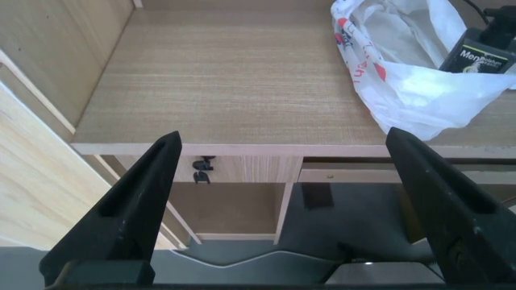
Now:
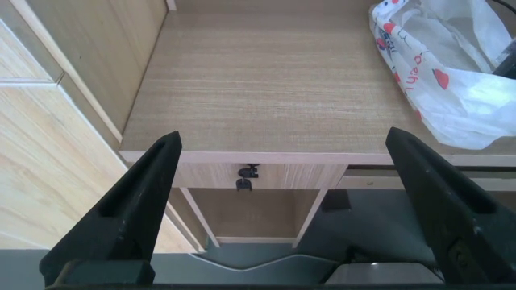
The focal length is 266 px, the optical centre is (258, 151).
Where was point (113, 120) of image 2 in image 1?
[63, 113]
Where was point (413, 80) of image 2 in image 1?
[359, 74]
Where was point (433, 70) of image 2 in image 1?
[374, 64]
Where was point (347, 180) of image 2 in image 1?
[307, 173]
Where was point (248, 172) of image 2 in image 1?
[202, 165]
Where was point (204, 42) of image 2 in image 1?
[167, 38]
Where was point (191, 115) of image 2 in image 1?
[145, 109]
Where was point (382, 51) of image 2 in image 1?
[339, 46]
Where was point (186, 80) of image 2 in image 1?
[144, 75]
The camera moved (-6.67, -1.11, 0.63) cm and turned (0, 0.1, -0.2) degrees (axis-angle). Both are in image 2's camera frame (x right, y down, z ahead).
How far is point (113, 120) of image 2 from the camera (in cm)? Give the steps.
Same point in image 1: (63, 113)
Lens distortion: small
With the camera's turn undone = (63, 113) rotated by (0, -0.1, 0.2) degrees = (62, 112)
Shift in x = 62 - 113 = -51 px
Pixels from centre = 62 - 258 = -196 px
Depth = (focal length * move right - pixels from centre * move ahead) / shift = (266 * (-6.67) - (-196) * 0.63) / (-51) = (-1774.22 - (-123.48)) / (-51) = -1650.74 / (-51) = 32.4 cm
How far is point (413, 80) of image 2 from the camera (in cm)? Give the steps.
Same point in image 1: (359, 74)
Lens distortion: small
With the camera's turn undone = (359, 74) rotated by (0, -0.1, 0.2) degrees = (359, 74)
Shift in x = 359 - 413 = -54 px
Pixels from centre = 359 - 258 = 101 px
Depth = (focal length * move right - pixels from centre * move ahead) / shift = (266 * (-6.67) - 101 * 0.63) / (-54) = (-1774.22 - 63.63) / (-54) = -1837.85 / (-54) = 34.0 cm
